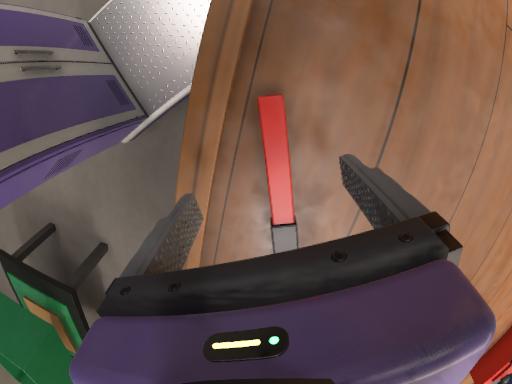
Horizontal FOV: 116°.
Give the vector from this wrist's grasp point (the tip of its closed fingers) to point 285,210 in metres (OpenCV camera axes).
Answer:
(0.019, 0.020, 0.051)

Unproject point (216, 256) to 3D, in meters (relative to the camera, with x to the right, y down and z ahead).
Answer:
(-0.046, 0.075, 0.283)

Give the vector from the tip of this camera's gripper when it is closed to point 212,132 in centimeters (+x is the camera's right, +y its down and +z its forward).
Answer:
(-4.7, -5.0, 2.9)

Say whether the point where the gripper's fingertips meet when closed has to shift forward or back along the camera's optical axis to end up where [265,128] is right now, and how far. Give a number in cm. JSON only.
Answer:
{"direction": "forward", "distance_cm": 2.1}

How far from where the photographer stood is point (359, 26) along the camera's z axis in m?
0.181

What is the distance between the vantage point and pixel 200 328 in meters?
0.054

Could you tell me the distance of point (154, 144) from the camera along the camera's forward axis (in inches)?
41.24

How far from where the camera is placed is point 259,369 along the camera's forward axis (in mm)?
40

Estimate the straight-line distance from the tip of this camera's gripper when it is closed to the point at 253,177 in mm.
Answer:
60

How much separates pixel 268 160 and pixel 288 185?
3.0cm

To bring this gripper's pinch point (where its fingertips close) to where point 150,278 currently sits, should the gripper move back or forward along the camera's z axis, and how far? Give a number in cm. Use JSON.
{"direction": "back", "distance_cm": 10.6}

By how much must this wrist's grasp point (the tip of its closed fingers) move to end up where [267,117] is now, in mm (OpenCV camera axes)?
(1, -60, 17)

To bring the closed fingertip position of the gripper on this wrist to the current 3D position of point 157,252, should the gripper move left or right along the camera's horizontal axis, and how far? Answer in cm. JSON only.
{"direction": "left", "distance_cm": 5.9}

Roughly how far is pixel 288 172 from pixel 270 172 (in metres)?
0.016

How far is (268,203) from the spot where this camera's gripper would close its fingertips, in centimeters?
7.0

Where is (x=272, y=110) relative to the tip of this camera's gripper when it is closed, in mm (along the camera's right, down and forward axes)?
(5, -65, 15)

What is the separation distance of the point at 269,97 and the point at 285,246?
0.143 m

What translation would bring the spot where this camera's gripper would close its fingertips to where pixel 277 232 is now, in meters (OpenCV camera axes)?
(0.012, 0.041, 0.056)

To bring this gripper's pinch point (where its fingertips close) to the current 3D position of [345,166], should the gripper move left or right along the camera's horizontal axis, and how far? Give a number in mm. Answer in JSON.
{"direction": "right", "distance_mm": 50}

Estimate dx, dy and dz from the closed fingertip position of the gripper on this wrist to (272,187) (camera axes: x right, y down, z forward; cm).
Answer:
(0.6, -0.2, 4.2)
